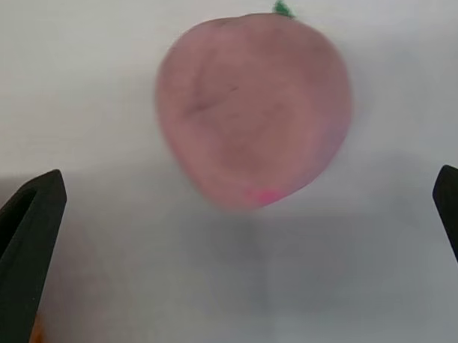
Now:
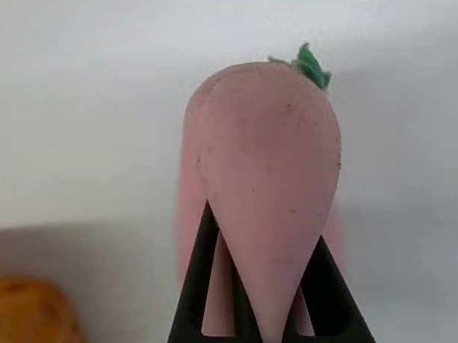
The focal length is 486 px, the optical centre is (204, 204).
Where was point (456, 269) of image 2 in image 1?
[427, 235]
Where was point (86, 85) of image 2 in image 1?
[23, 29]
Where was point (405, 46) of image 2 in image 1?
out of view
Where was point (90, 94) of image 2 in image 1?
[27, 40]
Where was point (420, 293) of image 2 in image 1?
[391, 262]
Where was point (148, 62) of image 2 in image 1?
[96, 3]
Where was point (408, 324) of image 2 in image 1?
[377, 295]
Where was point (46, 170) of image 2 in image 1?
out of view
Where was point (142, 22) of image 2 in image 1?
out of view
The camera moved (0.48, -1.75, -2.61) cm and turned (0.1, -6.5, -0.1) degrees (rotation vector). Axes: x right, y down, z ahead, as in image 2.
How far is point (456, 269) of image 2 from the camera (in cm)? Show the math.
In image 1: (427, 235)
Lens distortion: small
With the camera's turn undone = (427, 235) rotated by (-0.1, 6.5, 0.1) degrees = (498, 238)
Disparity in x = 498 − 456 = 42 px
Pixels from centre = 498 − 204 = 294 px
Depth = (focal length × move right − pixels from centre × move ahead) ÷ disparity = (486 × 0.48 − 294 × (-2.61)) ÷ 42 = (233.28 − (-767.34)) ÷ 42 = 1000.62 ÷ 42 = 23.8 cm
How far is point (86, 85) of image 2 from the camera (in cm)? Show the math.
In image 1: (23, 29)
Lens distortion: small
With the camera's turn undone = (23, 29) rotated by (-0.1, 6.5, 0.1) degrees = (84, 36)
Disparity in y = 36 − 85 = -49 px
Pixels from centre = 36 − 204 = -168 px
Depth = (focal length × move down − pixels from centre × move ahead) ÷ disparity = (486 × (-1.75) − (-168) × (-2.61)) ÷ (-49) = (-850.5 − 438.48) ÷ (-49) = -1288.98 ÷ (-49) = 26.3 cm
